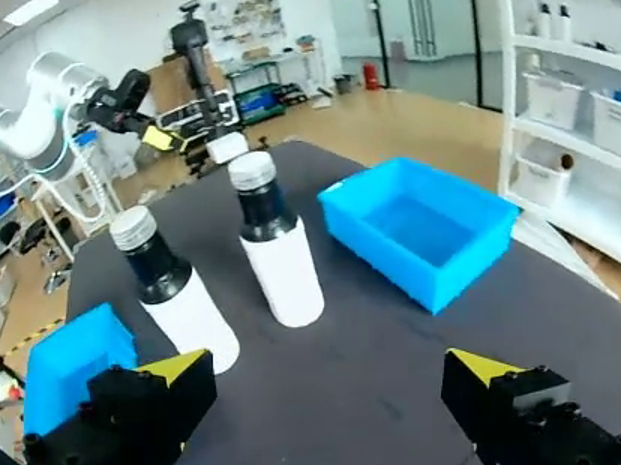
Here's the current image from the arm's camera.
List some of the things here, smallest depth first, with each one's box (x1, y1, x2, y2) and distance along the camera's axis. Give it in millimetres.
1. black and white bottle: [110, 206, 240, 374]; 240 mm
2. black and white bottle: [228, 152, 324, 327]; 283 mm
3. blue plastic bin: [318, 159, 519, 314]; 453 mm
4. white plastic bin: [524, 72, 582, 129]; 1081 mm
5. white plastic bin: [512, 154, 572, 207]; 1342 mm
6. cardboard box: [148, 50, 226, 114]; 3158 mm

